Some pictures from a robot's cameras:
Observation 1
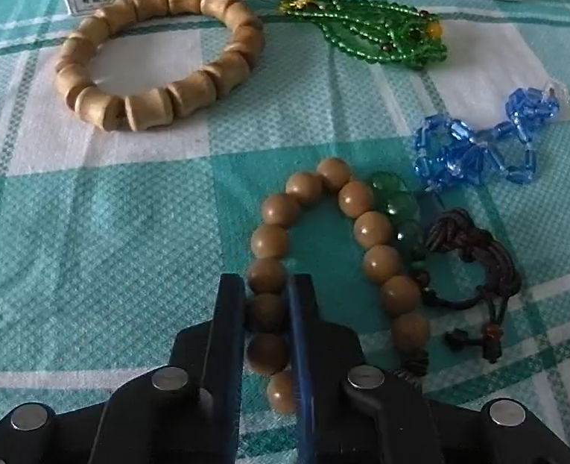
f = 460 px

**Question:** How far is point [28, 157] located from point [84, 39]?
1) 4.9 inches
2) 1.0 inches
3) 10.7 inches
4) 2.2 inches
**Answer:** 4

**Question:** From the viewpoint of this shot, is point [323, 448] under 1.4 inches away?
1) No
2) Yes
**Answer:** 1

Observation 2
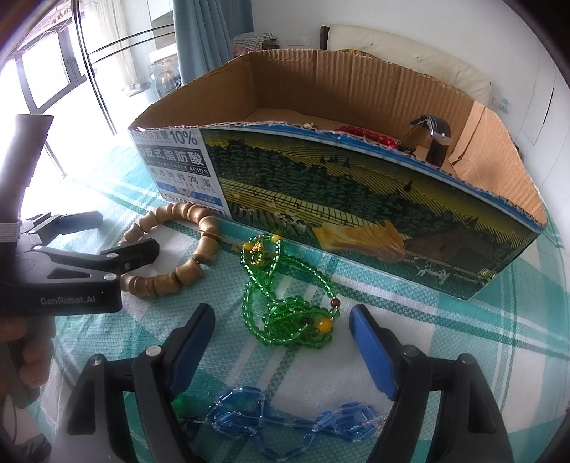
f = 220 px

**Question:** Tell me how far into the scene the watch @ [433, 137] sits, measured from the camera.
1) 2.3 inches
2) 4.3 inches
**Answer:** 2

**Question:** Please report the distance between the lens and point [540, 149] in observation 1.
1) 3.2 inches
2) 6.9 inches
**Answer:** 2

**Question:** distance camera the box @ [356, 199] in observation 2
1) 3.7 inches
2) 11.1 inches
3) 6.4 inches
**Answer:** 1

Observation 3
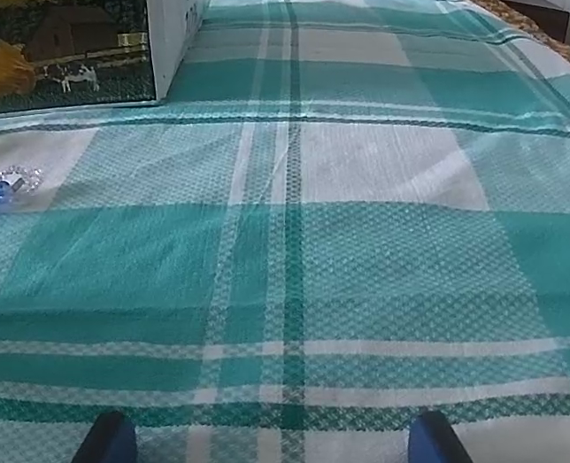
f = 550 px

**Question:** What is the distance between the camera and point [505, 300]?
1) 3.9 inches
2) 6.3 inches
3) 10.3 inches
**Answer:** 2

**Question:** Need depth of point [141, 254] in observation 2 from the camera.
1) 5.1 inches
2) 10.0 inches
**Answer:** 1

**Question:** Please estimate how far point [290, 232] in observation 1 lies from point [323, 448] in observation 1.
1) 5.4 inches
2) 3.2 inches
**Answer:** 2

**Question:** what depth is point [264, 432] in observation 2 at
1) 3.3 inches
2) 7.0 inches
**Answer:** 1

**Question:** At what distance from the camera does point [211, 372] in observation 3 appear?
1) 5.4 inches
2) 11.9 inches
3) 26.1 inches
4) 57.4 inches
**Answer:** 1

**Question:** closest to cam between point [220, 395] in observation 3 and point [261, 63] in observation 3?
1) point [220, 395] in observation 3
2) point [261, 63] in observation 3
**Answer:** 1

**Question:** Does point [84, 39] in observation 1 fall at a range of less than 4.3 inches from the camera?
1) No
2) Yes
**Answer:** 1

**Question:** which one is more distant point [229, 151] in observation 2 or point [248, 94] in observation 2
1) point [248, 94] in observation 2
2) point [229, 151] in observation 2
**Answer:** 1

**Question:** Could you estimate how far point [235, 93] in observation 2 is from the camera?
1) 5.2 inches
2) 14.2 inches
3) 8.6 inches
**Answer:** 3

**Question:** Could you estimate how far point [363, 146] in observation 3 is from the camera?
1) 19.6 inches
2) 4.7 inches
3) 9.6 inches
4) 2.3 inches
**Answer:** 3

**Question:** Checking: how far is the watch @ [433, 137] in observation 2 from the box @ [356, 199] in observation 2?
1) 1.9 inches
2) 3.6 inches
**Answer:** 2

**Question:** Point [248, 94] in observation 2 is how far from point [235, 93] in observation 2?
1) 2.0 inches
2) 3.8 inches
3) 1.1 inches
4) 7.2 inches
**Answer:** 3

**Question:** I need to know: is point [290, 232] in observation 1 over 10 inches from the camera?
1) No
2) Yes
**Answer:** 1

